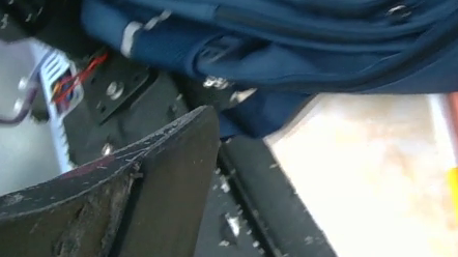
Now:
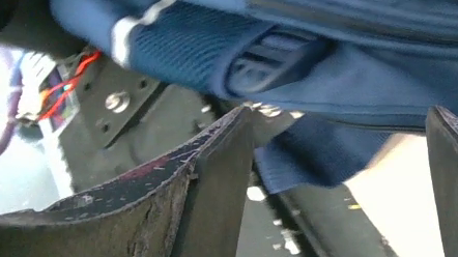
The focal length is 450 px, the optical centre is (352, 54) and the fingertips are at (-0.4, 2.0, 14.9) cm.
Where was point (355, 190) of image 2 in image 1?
[276, 152]
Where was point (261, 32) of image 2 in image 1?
[221, 33]
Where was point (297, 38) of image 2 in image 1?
[242, 37]
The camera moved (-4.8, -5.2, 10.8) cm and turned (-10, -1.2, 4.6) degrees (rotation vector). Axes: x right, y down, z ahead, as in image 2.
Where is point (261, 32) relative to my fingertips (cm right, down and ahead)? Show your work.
In image 1: (221, 33)
Lens distortion: small
With the camera's turn undone = (221, 33) rotated by (10, 1.2, -4.6) degrees = (224, -36)
Disparity in y = -36 - 32 = -68 px
Pixels from centre = -36 - 54 = -90 px
Depth = (focal length * move down - pixels from centre * move ahead) / disparity = (450 * (-5.2) - (-90) * 10.8) / (-68) = (-2340 - (-972)) / (-68) = -1368 / (-68) = 20.1 cm
Right of the camera = (x - centre x) * depth / focal length = (261 - 352) * 20.1 / 450 = -4.1 cm
Down from the camera = (y - centre y) * depth / focal length = (32 - 54) * 20.1 / 450 = -1.0 cm
From the fingertips = (right, down, depth) - fingertips = (-4.1, -1.0, 20.1) - (-0.4, 2.0, 14.9) = (-3.7, -3.0, 5.2) cm
Between the fingers? no
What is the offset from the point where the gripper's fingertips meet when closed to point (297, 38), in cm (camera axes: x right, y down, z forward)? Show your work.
In image 1: (242, 37)
Lens distortion: small
With the camera's turn undone = (242, 37) rotated by (10, 1.2, -4.6) degrees = (246, -34)
Disparity in y = -34 - 38 = -72 px
Pixels from centre = -34 - 54 = -88 px
Depth = (focal length * move down - pixels from centre * move ahead) / disparity = (450 * (-5.2) - (-88) * 10.8) / (-72) = (-2340 - (-950.4)) / (-72) = -1389.6 / (-72) = 19.3 cm
Right of the camera = (x - centre x) * depth / focal length = (297 - 352) * 19.3 / 450 = -2.4 cm
Down from the camera = (y - centre y) * depth / focal length = (38 - 54) * 19.3 / 450 = -0.7 cm
From the fingertips = (right, down, depth) - fingertips = (-2.4, -0.7, 19.3) - (-0.4, 2.0, 14.9) = (-2.0, -2.7, 4.4) cm
Between the fingers? no
